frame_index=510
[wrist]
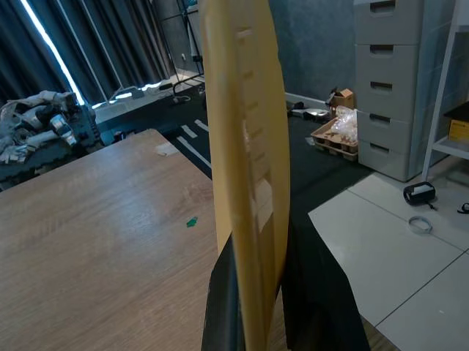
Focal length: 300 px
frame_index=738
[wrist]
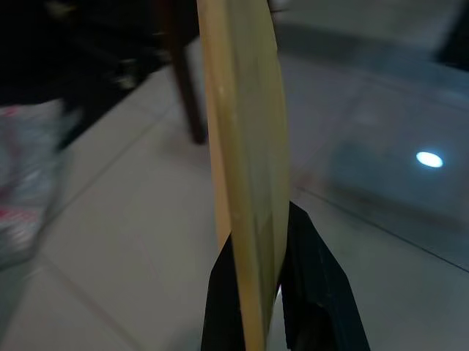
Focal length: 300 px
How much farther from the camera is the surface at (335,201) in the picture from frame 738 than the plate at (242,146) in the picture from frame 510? 32.1 in
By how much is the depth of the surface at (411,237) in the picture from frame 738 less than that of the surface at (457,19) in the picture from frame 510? 6.4 in
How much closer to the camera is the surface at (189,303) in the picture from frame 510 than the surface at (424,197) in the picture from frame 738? 25.1 in
